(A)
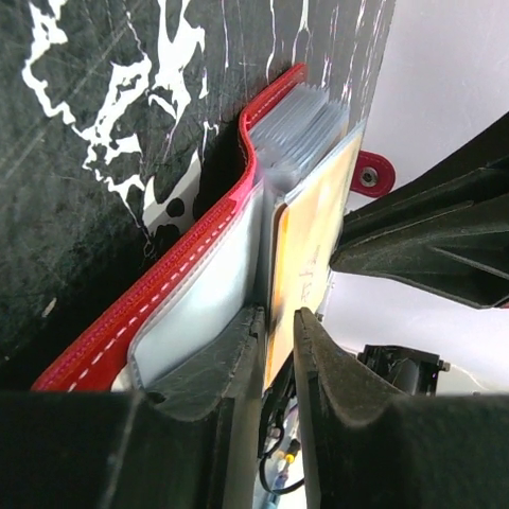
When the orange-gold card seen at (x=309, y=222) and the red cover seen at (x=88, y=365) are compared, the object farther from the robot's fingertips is the red cover.
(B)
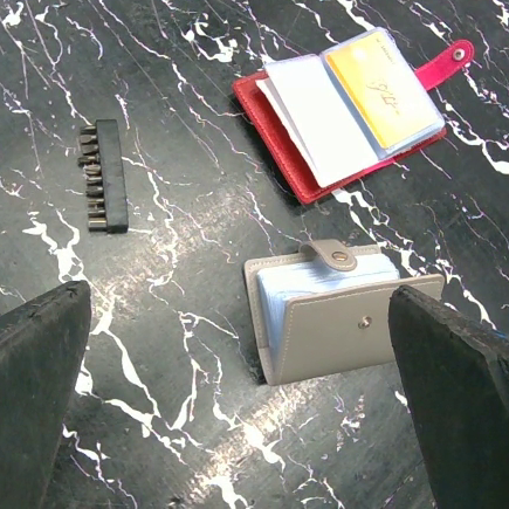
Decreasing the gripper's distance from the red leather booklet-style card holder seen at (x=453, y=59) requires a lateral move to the right.
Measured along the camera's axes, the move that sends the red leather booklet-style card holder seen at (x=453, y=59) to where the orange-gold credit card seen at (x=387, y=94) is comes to 6.5cm to the left, 4.0cm down and 3.6cm back.
